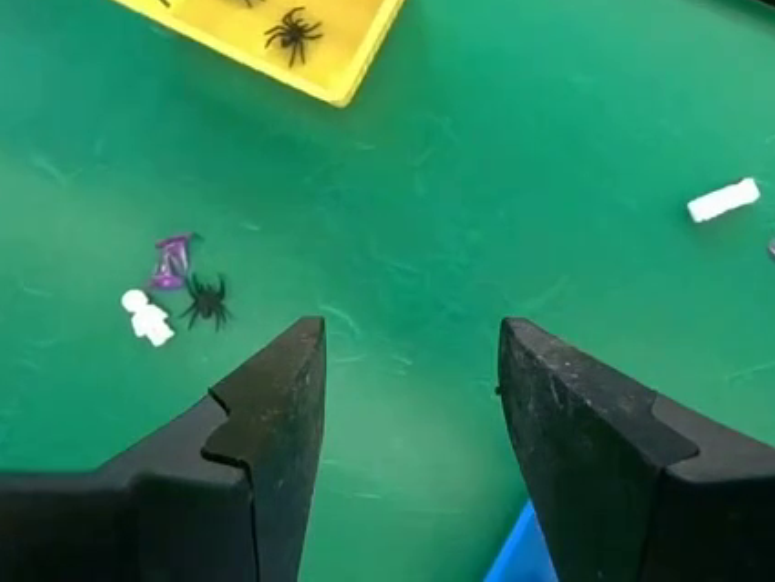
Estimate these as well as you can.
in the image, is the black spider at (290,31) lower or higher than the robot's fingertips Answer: Higher.
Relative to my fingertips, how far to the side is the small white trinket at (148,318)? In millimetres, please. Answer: 138 millimetres left.
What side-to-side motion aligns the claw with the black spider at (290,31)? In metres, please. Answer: 0.057 metres left.
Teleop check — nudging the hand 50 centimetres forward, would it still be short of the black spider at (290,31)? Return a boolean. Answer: False
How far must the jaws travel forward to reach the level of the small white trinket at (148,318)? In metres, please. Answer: 0.206 metres.
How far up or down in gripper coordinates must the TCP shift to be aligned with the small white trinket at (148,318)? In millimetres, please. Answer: 99 millimetres down.
